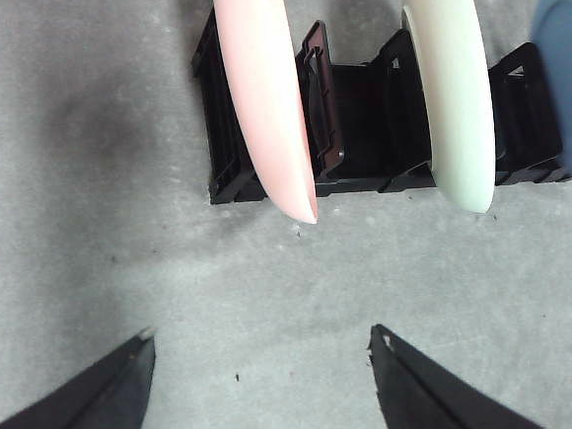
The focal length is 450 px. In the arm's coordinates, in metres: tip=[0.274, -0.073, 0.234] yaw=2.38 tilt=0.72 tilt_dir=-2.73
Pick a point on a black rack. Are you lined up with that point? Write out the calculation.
Black rack: at (365, 108)
Spot straight below the gripper: (169, 360)
Error right in the picture ≈ 0.161 m
Error up in the picture ≈ 0.220 m
Picture right, in the arm's axes = (cos(yaw), sin(yaw)) = (cos(2.38), sin(2.38)) = (-0.724, 0.690)
Picture up, in the arm's axes = (-sin(yaw), cos(yaw)) = (-0.690, -0.724)
Move = error right × picture right + error up × picture up = 0.161 × (-0.724, 0.690) + 0.220 × (-0.690, -0.724) = (-0.268, -0.048) m
Goal = tip + move = (0.274, -0.073) + (-0.268, -0.048) = (0.006, -0.121) m
Length of the move = √((-0.268)² + (-0.048)²) = 0.272 m
Lined up (within 0.02 m)? 0.272 ≥ 0.02, so no
